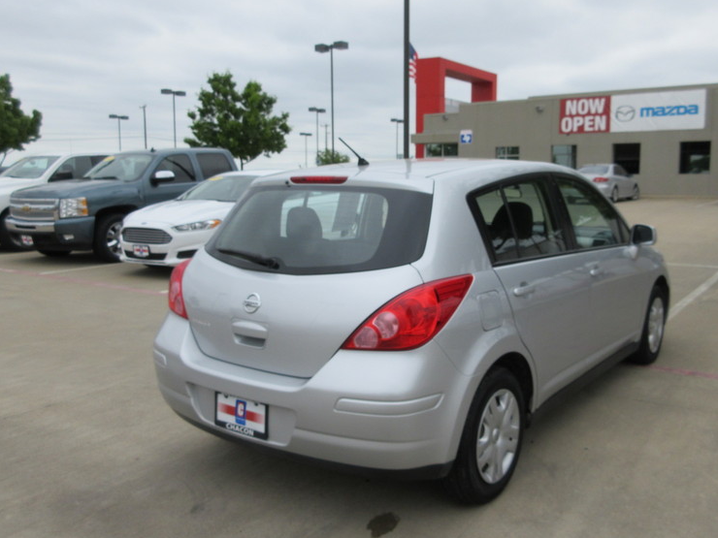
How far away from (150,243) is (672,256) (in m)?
8.44

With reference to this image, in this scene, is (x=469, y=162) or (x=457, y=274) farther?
(x=469, y=162)

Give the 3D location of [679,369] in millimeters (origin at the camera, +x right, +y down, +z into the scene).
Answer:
(2487, 783, 5400)

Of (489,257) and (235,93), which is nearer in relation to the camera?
(489,257)

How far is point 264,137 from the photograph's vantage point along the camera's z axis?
141ft

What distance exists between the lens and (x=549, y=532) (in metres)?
3.04

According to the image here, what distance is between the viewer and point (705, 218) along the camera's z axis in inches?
747

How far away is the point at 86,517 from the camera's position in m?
3.32

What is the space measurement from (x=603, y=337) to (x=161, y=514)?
9.06ft

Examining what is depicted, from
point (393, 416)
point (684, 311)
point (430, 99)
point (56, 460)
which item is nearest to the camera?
point (393, 416)

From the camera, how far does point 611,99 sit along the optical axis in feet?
105

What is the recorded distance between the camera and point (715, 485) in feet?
11.2

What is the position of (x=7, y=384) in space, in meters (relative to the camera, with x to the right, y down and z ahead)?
(-2.54, 0.84, 5.34)

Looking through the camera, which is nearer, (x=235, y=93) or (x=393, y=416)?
(x=393, y=416)

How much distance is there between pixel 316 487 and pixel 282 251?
46.9 inches

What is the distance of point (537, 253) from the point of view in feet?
12.3

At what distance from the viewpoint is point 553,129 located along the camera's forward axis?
34037 millimetres

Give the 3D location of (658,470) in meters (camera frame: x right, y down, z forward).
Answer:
(1.55, 1.05, 3.61)

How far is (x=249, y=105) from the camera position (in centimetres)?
4285

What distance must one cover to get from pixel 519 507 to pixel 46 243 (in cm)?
1022

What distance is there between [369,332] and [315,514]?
0.97 meters

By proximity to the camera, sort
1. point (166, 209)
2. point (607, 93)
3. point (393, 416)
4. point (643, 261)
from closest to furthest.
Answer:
point (393, 416)
point (643, 261)
point (166, 209)
point (607, 93)

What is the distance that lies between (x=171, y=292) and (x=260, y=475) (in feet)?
3.51
